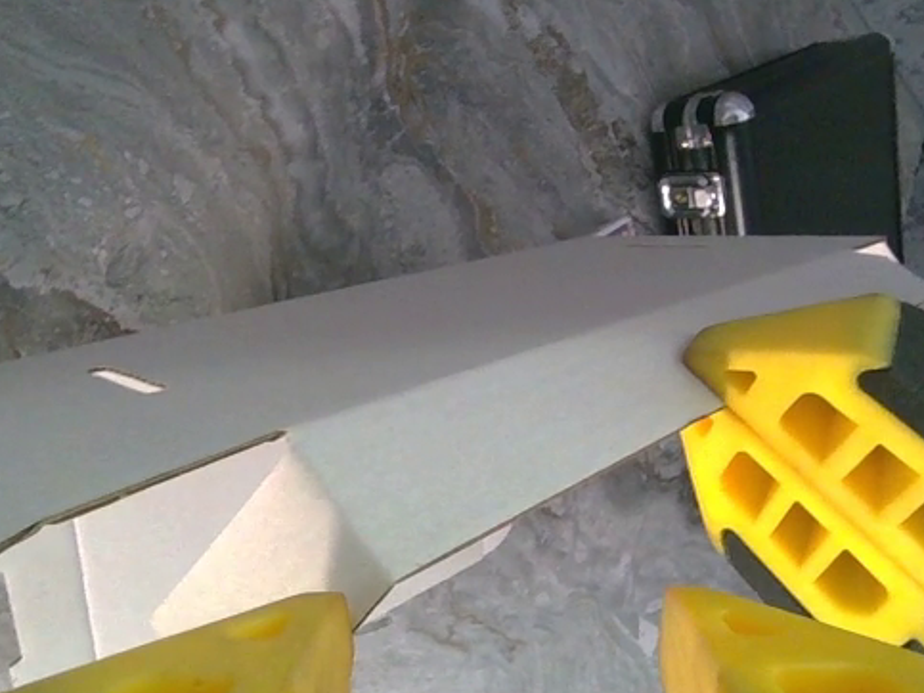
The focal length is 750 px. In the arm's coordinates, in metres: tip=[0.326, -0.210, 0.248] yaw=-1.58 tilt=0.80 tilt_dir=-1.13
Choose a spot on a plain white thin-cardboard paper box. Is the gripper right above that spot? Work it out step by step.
Plain white thin-cardboard paper box: at (165, 481)
Spot straight below the gripper: (416, 583)
Error right in the image ≈ -0.023 m
Error up in the image ≈ 0.012 m
Image right, in the arm's axes = (cos(yaw), sin(yaw)) = (cos(-1.58), sin(-1.58)) = (-0.009, -1.000)
Image up, in the arm's axes = (-sin(yaw), cos(yaw)) = (1.000, -0.009)
Move = error right × image right + error up × image up = -0.023 × (-0.009, -1.000) + 0.012 × (1.000, -0.009) = (0.012, 0.023) m
Goal = tip + move = (0.326, -0.210) + (0.012, 0.023) = (0.338, -0.187) m
Distance to move = √(0.012² + 0.023²) = 0.026 m
Lined up (within 0.02 m)? 0.026 ≥ 0.02, so no
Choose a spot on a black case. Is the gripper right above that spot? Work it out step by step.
Black case: at (785, 146)
Spot straight below the gripper: (416, 583)
Error right in the image ≈ 0.364 m
Error up in the image ≈ 0.105 m
Image right, in the arm's axes = (cos(yaw), sin(yaw)) = (cos(-1.58), sin(-1.58)) = (-0.009, -1.000)
Image up, in the arm's axes = (-sin(yaw), cos(yaw)) = (1.000, -0.009)
Move = error right × image right + error up × image up = 0.364 × (-0.009, -1.000) + 0.105 × (1.000, -0.009) = (0.102, -0.365) m
Goal = tip + move = (0.326, -0.210) + (0.102, -0.365) = (0.428, -0.575) m
Distance to move = √(0.102² + (-0.365)²) = 0.379 m
Lined up (within 0.02 m)? 0.379 ≥ 0.02, so no
